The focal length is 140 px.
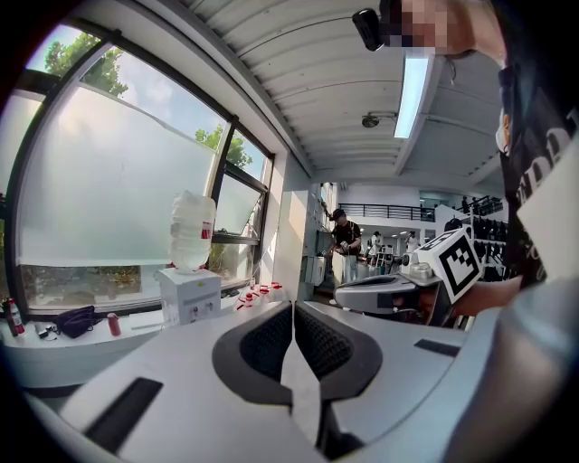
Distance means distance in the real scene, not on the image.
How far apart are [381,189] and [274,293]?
8136 millimetres

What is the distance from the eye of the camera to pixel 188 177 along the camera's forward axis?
1119 millimetres

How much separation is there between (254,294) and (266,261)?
0.698 meters

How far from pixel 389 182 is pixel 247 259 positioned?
10.804 feet

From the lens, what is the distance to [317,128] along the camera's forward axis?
6.211ft

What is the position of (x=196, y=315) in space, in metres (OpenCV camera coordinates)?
(-0.574, 0.495, 0.655)

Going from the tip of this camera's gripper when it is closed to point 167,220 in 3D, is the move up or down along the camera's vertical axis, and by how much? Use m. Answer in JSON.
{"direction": "up", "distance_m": 0.174}

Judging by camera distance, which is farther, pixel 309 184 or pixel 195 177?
pixel 309 184

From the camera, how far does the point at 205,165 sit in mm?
1269

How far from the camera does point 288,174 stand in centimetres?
223.5

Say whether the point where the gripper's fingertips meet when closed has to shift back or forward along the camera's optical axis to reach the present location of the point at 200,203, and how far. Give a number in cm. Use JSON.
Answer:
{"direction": "forward", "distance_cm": 59.6}

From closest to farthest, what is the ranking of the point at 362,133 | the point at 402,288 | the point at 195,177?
the point at 402,288
the point at 195,177
the point at 362,133

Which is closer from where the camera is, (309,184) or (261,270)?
(261,270)

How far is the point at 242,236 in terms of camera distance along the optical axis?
1.825m

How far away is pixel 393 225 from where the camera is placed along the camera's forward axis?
6607 millimetres

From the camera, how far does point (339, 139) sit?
204.6 cm

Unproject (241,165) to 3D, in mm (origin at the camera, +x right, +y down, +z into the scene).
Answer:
(-719, -968, 1751)

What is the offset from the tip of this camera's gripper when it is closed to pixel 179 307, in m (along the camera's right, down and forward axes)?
(-0.596, 0.333, 0.435)

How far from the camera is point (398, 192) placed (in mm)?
6422

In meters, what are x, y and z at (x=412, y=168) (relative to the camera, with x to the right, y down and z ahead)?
(2.567, -1.390, 2.209)

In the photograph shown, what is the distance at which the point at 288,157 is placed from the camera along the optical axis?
7.127 ft

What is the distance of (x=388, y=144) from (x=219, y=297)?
3.090 meters

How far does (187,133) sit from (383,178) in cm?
335.7

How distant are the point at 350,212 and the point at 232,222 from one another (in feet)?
24.205

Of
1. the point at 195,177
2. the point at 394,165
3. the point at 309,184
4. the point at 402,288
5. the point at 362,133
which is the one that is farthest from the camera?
the point at 309,184

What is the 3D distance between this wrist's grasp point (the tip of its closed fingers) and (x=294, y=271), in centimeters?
182.3

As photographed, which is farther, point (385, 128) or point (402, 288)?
point (385, 128)
